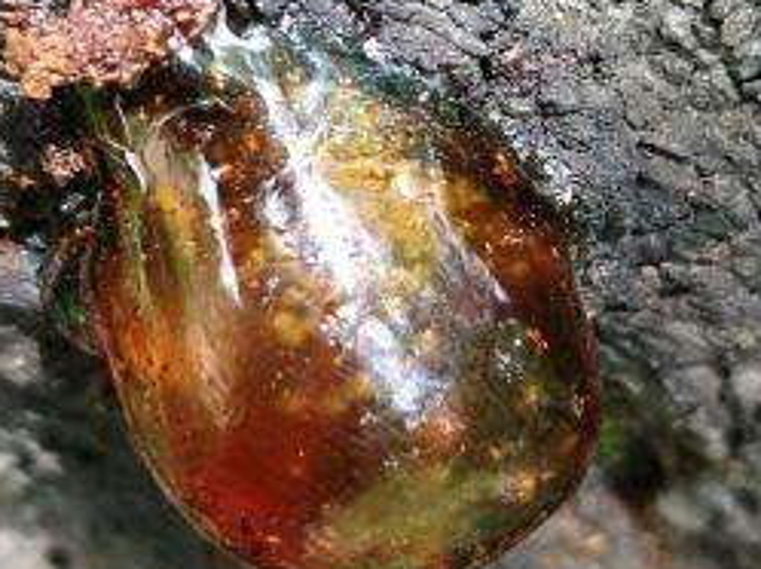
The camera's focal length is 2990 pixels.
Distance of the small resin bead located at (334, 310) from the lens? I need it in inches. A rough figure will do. Maybe 5 inches.
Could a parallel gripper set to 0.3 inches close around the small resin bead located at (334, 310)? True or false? False.
